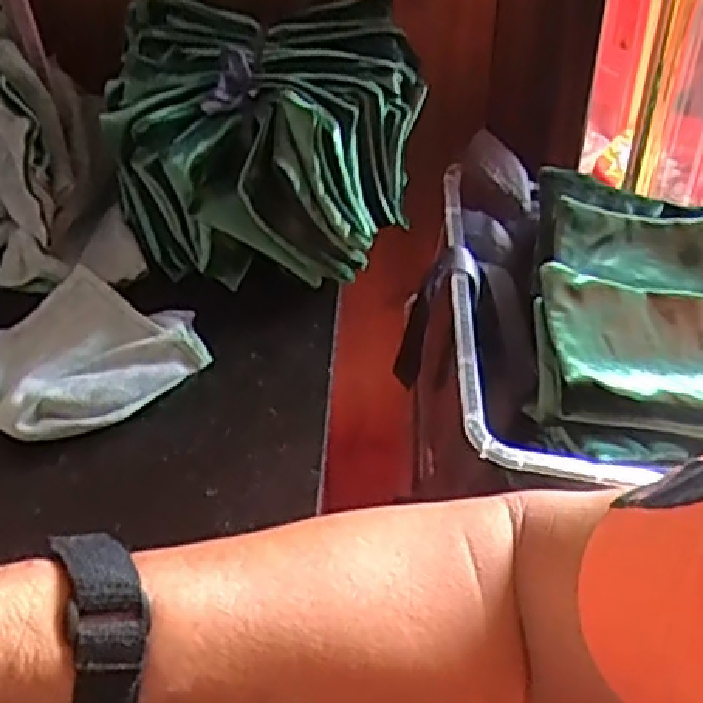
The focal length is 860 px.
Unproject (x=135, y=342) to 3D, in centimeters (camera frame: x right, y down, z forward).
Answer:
(-11.4, -0.4, 46.3)

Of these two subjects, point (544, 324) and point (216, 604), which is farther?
point (544, 324)

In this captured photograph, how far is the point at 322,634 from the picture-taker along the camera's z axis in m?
0.301

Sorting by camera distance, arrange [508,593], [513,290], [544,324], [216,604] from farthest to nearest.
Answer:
[513,290], [544,324], [508,593], [216,604]

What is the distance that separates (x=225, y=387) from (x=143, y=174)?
0.416 ft

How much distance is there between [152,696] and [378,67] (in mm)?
368

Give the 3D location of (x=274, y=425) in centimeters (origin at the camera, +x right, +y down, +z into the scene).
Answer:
(-4.0, 3.9, 45.3)

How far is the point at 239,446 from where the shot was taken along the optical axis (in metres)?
0.444

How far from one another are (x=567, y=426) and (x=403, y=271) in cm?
42.1

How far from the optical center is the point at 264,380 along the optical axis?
1.562ft

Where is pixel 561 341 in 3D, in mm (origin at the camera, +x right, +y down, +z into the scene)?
(117, -6, 475)

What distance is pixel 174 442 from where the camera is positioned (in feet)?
1.459

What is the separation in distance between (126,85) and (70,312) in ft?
0.439

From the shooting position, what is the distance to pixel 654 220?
23.54 inches

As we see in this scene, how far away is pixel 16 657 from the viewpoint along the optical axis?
0.259 metres

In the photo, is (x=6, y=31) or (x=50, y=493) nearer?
(x=50, y=493)

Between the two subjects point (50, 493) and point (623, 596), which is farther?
point (50, 493)

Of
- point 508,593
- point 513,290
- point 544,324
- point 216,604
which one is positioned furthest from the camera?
point 513,290

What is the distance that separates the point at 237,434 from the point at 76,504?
0.085 metres

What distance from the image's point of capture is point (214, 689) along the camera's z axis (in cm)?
28.8

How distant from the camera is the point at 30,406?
1.433 feet

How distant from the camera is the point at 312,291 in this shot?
52.3 centimetres

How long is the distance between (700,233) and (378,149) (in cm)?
24.4
